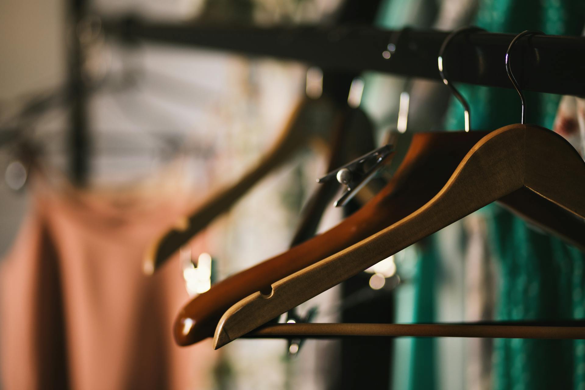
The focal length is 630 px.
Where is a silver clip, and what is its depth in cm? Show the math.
Location: (357, 172)
Edges: (334, 203), (391, 145)
Size in the image = √((391 − 334)² + (203 − 145)²) = 81 px
True size ≈ 5.0 cm
Distance from the camera = focal length × true size ÷ size in the image = 630 × 5.0 ÷ 81 = 38.9 cm
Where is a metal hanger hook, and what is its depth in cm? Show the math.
Location: (444, 73)
Edges: (453, 31), (465, 130)
Size in the image = √((465 − 453)² + (130 − 31)²) = 100 px
True size ≈ 6.2 cm
Distance from the camera = focal length × true size ÷ size in the image = 630 × 6.2 ÷ 100 = 39.1 cm
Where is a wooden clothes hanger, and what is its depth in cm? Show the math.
Location: (246, 182)
Edges: (144, 267), (332, 104)
Size in the image = √((332 − 144)² + (267 − 104)²) = 249 px
True size ≈ 22.0 cm
Distance from the camera = focal length × true size ÷ size in the image = 630 × 22.0 ÷ 249 = 55.7 cm
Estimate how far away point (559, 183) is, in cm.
33.0
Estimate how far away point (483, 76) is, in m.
0.38
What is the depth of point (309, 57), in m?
0.52
